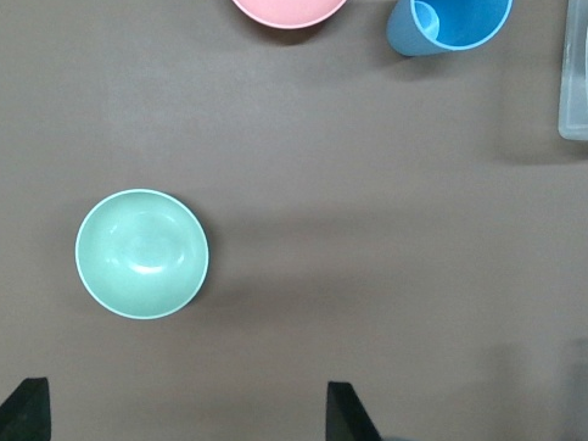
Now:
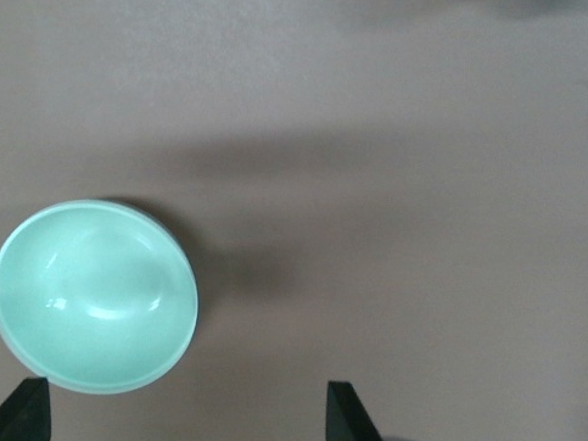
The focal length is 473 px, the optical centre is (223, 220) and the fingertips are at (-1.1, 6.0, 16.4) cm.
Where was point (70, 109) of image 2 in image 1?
[127, 135]
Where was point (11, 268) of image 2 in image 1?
[88, 233]
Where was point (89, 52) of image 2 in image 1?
[140, 100]
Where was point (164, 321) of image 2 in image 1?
[185, 274]
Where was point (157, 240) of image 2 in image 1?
[183, 219]
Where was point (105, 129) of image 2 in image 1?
[150, 148]
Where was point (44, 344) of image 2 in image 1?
[105, 286]
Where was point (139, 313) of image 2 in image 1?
[167, 269]
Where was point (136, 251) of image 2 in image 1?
[168, 227]
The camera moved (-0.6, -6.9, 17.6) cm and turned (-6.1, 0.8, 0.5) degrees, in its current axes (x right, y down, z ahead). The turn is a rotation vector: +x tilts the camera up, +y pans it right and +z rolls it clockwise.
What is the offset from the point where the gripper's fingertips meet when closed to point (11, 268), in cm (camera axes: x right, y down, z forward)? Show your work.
Match in image 1: (88, 233)
Lens distortion: small
Without the rotation = (88, 233) rotated by (6.1, -0.8, -0.5) degrees = (80, 184)
Parallax in y = 184 − 268 = -84 px
Pixels from centre = 184 − 220 = -36 px
Depth = (focal length × move down − pixels from centre × move ahead) ÷ parallax = (473 × (-6.9) − (-36) × 17.6) ÷ (-84) = (-3263.7 − (-633.6)) ÷ (-84) = -2630.1 ÷ (-84) = 31.3 cm
Right of the camera = (x − centre x) × depth ÷ focal length = (11 − 223) × 31.3 ÷ 473 = -14.0 cm
Down from the camera = (y − centre y) × depth ÷ focal length = (268 − 220) × 31.3 ÷ 473 = 3.2 cm
From the fingertips = (right, down, depth) − fingertips = (-14.0, 3.2, 31.3) − (-1.1, 6.0, 16.4) = (-12.9, -2.8, 14.9) cm
Would closing now pinch that exact spot? no
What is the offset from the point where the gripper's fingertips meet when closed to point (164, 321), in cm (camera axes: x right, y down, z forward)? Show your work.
Match in image 1: (185, 274)
Lens distortion: small
Without the rotation = (185, 274) rotated by (6.1, -0.8, -0.5) degrees = (179, 224)
Parallax in y = 224 − 321 = -97 px
Pixels from centre = 224 − 220 = 4 px
Depth = (focal length × move down − pixels from centre × move ahead) ÷ parallax = (473 × (-6.9) − 4 × 17.6) ÷ (-97) = (-3263.7 − 70.4) ÷ (-97) = -3334.1 ÷ (-97) = 34.4 cm
Right of the camera = (x − centre x) × depth ÷ focal length = (164 − 223) × 34.4 ÷ 473 = -4.3 cm
Down from the camera = (y − centre y) × depth ÷ focal length = (321 − 220) × 34.4 ÷ 473 = 7.3 cm
From the fingertips = (right, down, depth) − fingertips = (-4.3, 7.3, 34.4) − (-1.1, 6.0, 16.4) = (-3.2, 1.3, 18.0) cm
Would closing now pinch that exact spot? no
